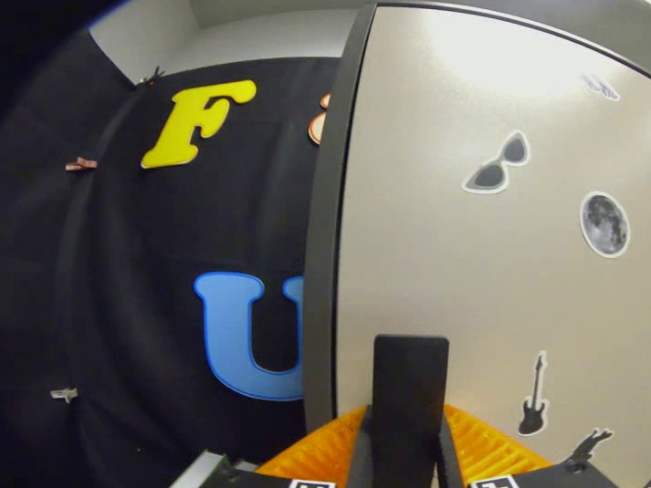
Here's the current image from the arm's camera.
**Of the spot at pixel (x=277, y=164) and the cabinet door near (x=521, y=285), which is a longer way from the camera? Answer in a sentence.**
The spot at pixel (x=277, y=164) sits farther back.

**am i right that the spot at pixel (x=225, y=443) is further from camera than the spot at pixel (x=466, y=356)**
Yes.

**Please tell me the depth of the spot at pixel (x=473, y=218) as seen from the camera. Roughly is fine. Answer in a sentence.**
That's 127 millimetres.

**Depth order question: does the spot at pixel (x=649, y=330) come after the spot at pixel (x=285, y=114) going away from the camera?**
No.

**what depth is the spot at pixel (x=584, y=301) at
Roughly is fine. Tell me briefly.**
Somewhere near 107 millimetres.

